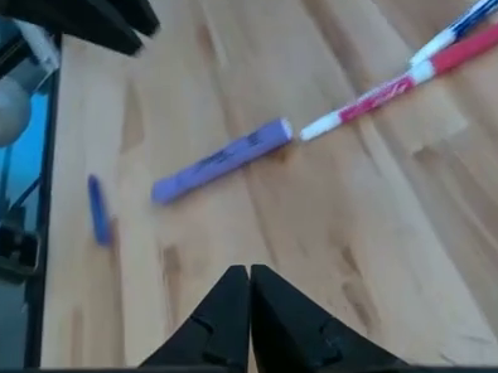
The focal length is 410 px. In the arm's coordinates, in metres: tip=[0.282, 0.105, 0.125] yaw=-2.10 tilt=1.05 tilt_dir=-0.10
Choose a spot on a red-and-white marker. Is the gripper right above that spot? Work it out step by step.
Red-and-white marker: pixel (487, 39)
Spot straight below the gripper: (391, 363)
Gap right in the image ≈ 0.094 m
Gap up in the image ≈ 0.170 m
Image right, in the arm's axes = (cos(yaw), sin(yaw)) = (cos(-2.10), sin(-2.10)) = (-0.505, -0.863)
Image up, in the arm's axes = (-sin(yaw), cos(yaw)) = (0.863, -0.505)
Move = gap right × image right + gap up × image up = 0.094 × (-0.505, -0.863) + 0.170 × (0.863, -0.505) = (0.099, -0.167) m
Goal = tip + move = (0.282, 0.105) + (0.099, -0.167) = (0.381, -0.062) m
Distance to move = √(0.099² + (-0.167)²) = 0.194 m
Lined up (within 0.02 m)? 0.194 ≥ 0.02, so no
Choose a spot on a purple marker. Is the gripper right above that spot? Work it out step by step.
Purple marker: pixel (271, 136)
Spot straight below the gripper: (391, 363)
Gap right in the image ≈ -0.043 m
Gap up in the image ≈ 0.155 m
Image right, in the arm's axes = (cos(yaw), sin(yaw)) = (cos(-2.10), sin(-2.10)) = (-0.505, -0.863)
Image up, in the arm's axes = (-sin(yaw), cos(yaw)) = (0.863, -0.505)
Move = gap right × image right + gap up × image up = -0.043 × (-0.505, -0.863) + 0.155 × (0.863, -0.505) = (0.155, -0.041) m
Goal = tip + move = (0.282, 0.105) + (0.155, -0.041) = (0.437, 0.064) m
Distance to move = √(0.155² + (-0.041)²) = 0.160 m
Lined up (within 0.02 m)? 0.160 ≥ 0.02, so no
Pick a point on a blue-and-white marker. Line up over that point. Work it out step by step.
Blue-and-white marker: pixel (428, 48)
Spot straight below the gripper: (391, 363)
Gap right in the image ≈ 0.065 m
Gap up in the image ≈ 0.183 m
Image right, in the arm's axes = (cos(yaw), sin(yaw)) = (cos(-2.10), sin(-2.10)) = (-0.505, -0.863)
Image up, in the arm's axes = (-sin(yaw), cos(yaw)) = (0.863, -0.505)
Move = gap right × image right + gap up × image up = 0.065 × (-0.505, -0.863) + 0.183 × (0.863, -0.505) = (0.125, -0.149) m
Goal = tip + move = (0.282, 0.105) + (0.125, -0.149) = (0.407, -0.044) m
Distance to move = √(0.125² + (-0.149)²) = 0.194 m
Lined up already (within 0.02 m)? 0.194 ≥ 0.02, so no
